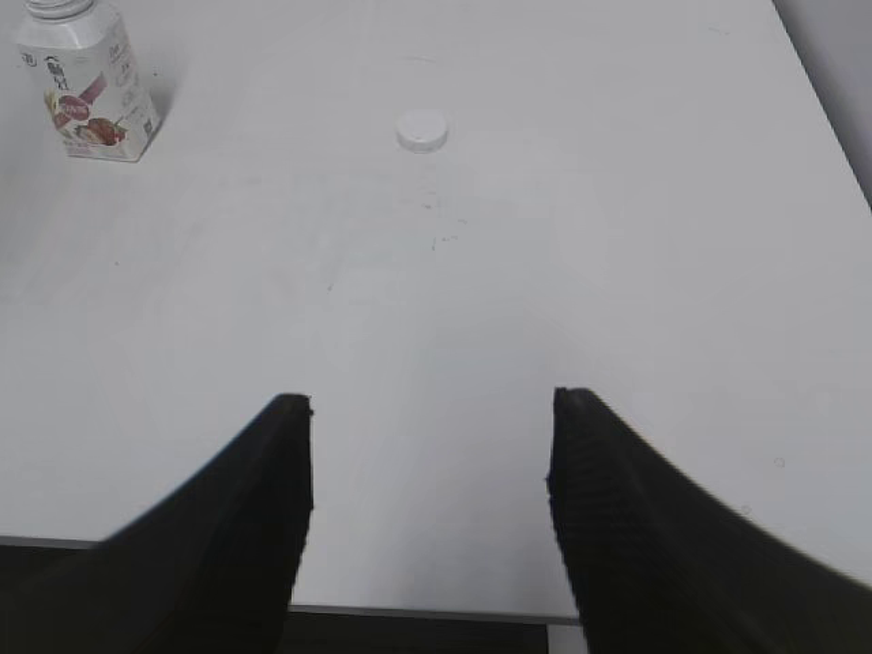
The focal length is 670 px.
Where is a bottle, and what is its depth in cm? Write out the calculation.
Position in the image: (74, 44)
Edges: (44, 94), (133, 61)
Size in the image = sqrt((133 - 44)^2 + (94 - 61)^2) = 95 px
True size ≈ 6.3 cm
Distance from the camera = focal length * true size / size in the image = 670 * 6.3 / 95 = 44.4 cm
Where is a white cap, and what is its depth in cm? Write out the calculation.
Position in the image: (423, 130)
Edges: (397, 132), (447, 132)
Size in the image = 447 - 397 = 50 px
True size ≈ 4.0 cm
Distance from the camera = focal length * true size / size in the image = 670 * 4.0 / 50 = 53.6 cm
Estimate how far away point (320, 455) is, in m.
0.369
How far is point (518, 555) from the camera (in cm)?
34.0
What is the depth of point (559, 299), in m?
0.437
